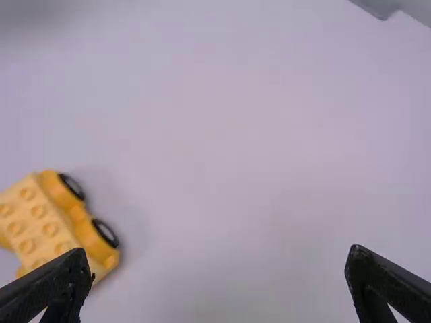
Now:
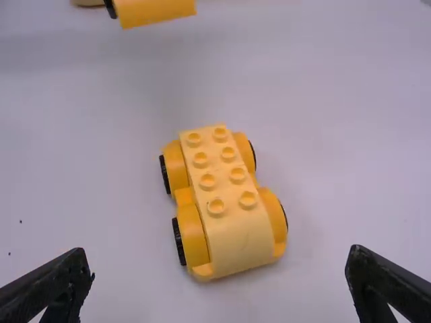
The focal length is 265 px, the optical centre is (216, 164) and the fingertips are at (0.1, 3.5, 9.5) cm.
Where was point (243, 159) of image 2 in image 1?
[54, 204]
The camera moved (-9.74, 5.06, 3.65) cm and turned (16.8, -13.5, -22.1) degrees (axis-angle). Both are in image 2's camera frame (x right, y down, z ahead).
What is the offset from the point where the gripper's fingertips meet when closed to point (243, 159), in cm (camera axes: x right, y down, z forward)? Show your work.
Same point in image 1: (54, 204)
Lens distortion: small
Without the rotation = (54, 204) rotated by (-16.8, 13.5, 22.1) degrees = (106, 227)
Parallax in x = 106 - 243 = -137 px
Pixels from centre = 106 - 216 = -110 px
Depth = (focal length * move right - pixels from centre * move ahead) / parallax = (265 * (-9.74) - (-110) * 3.65) / (-137) = (-2581.1 - (-401.5)) / (-137) = -2179.6 / (-137) = 15.9 cm
Right of the camera = (x - centre x) * depth / focal length = (243 - 216) * 15.9 / 265 = 1.6 cm
Down from the camera = (y - centre y) * depth / focal length = (159 - 164) * 15.9 / 265 = -0.3 cm
From the fingertips = (right, down, depth) - fingertips = (1.6, -0.3, 15.9) - (0.1, 3.5, 9.5) = (1.5, -3.8, 6.4) cm
Would the fingertips close on that exact spot? no
